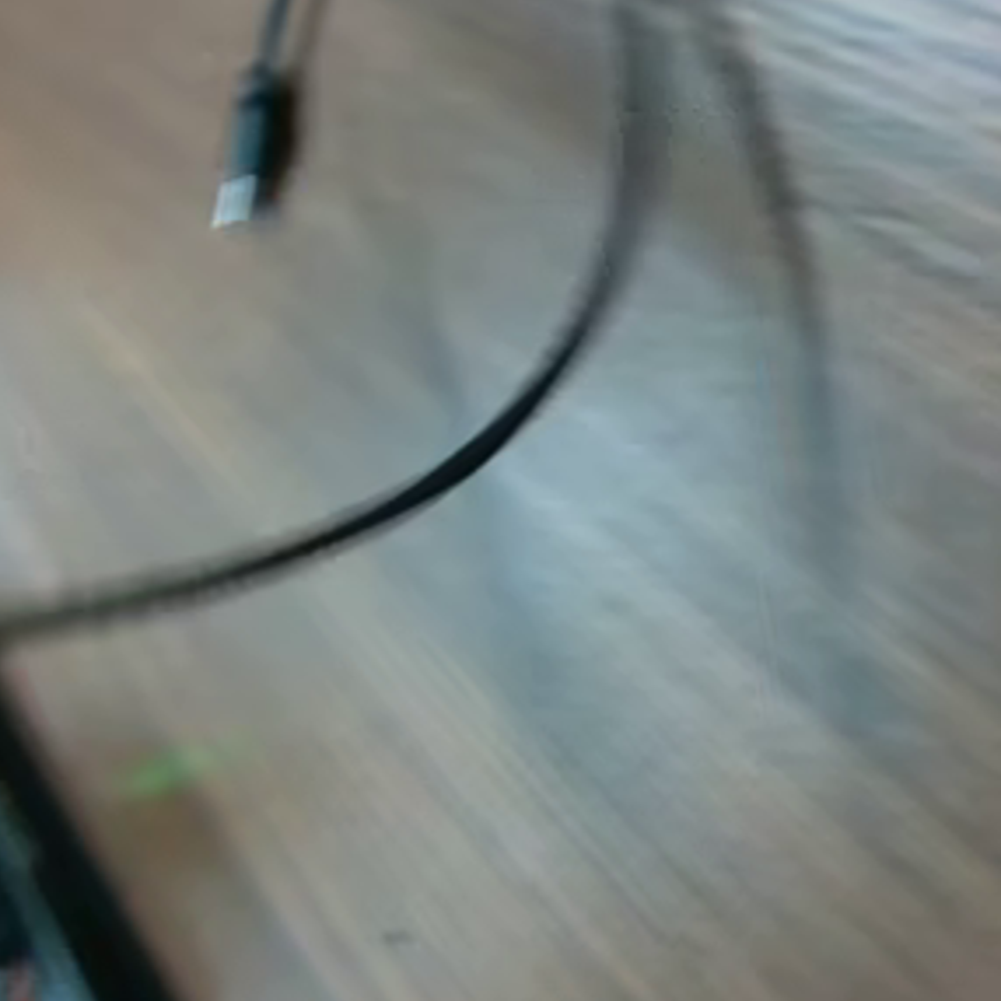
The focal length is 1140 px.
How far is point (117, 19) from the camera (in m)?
0.286
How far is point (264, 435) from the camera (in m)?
0.269
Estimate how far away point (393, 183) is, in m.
0.215
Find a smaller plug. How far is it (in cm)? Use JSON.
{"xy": [264, 127], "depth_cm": 24.2}
